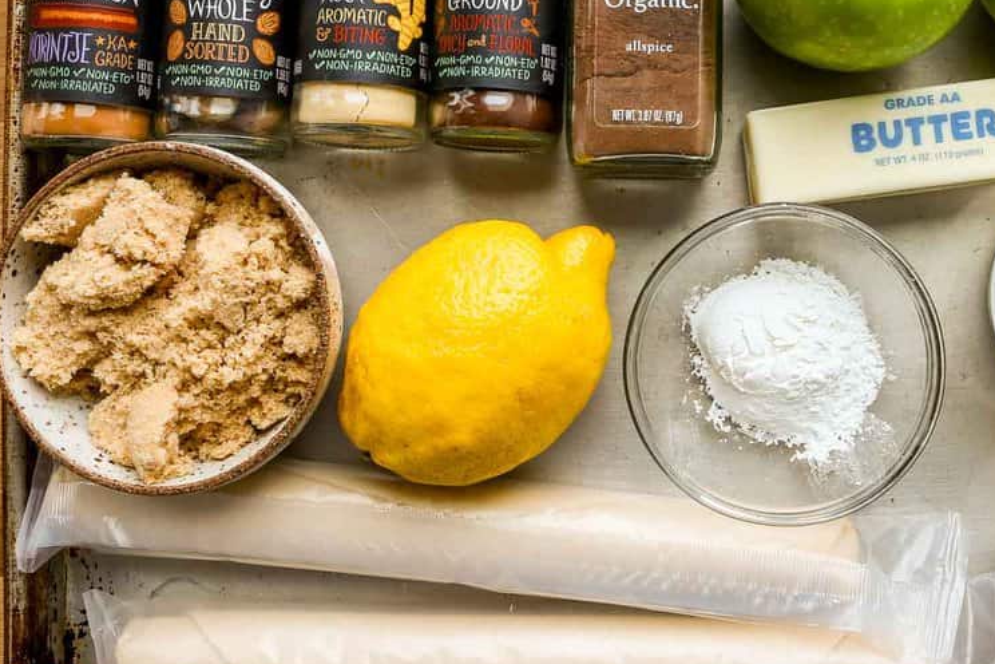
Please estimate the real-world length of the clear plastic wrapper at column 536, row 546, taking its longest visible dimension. Around 317 mm
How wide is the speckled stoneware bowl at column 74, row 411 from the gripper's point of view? Around 112 mm
